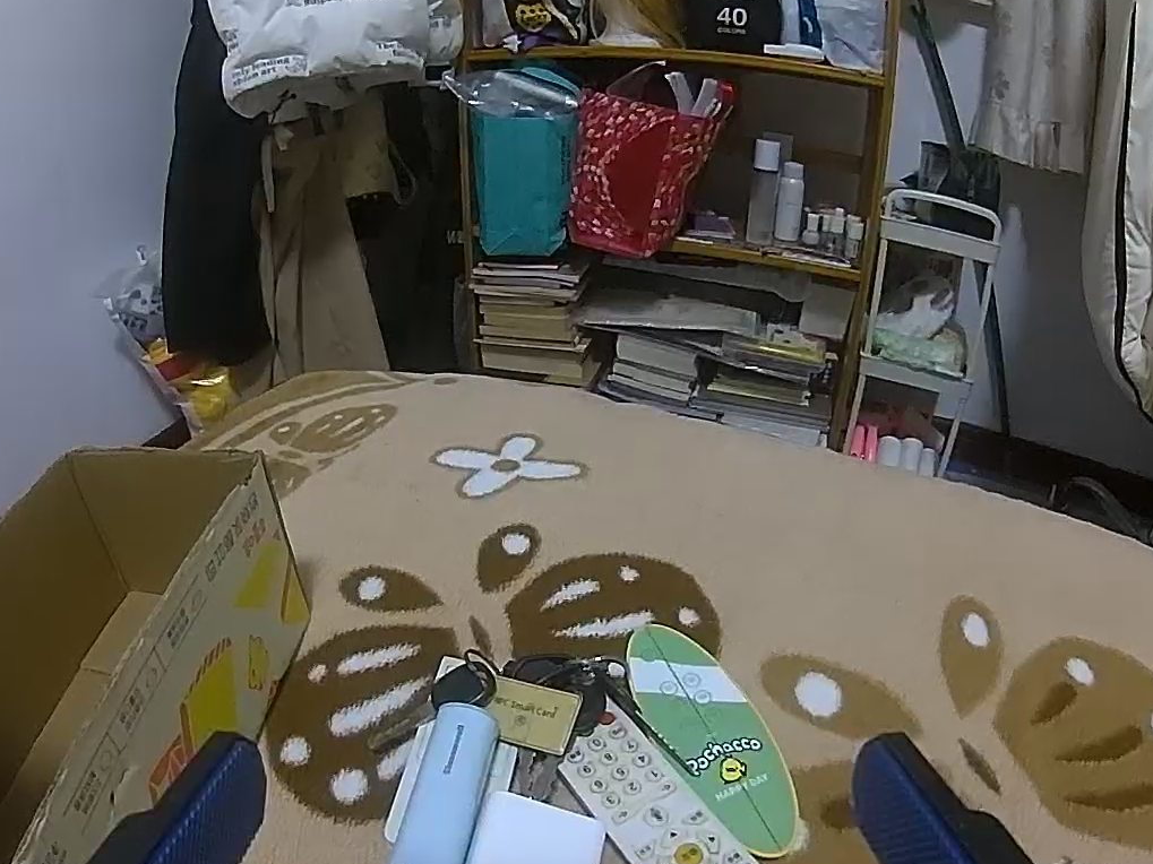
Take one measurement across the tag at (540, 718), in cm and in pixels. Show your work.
Physical span: about 4.2 cm
Edges: (488, 703), (574, 728)
Span in pixels = sqrt((574 - 488)^2 + (728 - 703)^2) = 90 px
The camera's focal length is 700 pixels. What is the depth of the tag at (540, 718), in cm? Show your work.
Distance = focal length * physical span / span in pixels = 700 * 4.2 / 90 = 32.7 cm
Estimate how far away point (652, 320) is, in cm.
115.2
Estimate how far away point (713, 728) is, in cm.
32.0
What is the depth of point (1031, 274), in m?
1.06
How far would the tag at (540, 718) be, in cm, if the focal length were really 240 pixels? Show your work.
Distance = focal length * physical span / span in pixels = 240 * 4.2 / 90 = 11.2 cm
